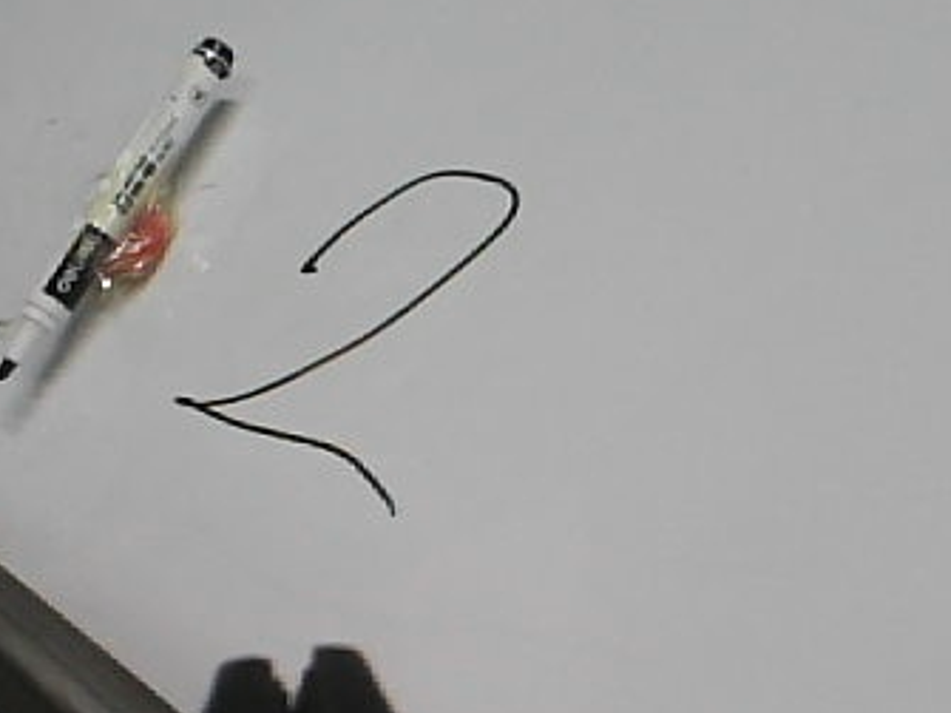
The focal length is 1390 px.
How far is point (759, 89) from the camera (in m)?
0.379
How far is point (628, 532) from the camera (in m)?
0.335
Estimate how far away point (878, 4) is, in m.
0.372
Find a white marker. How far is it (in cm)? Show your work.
Location: (171, 123)
Opposite edges: (0, 380), (222, 43)
Size in pixels = √((222 - 0)² + (380 - 43)²) = 404 px
True size ≈ 13.8 cm
Depth = focal length · true size / size in pixels = 1390 · 13.8 / 404 = 47.5 cm
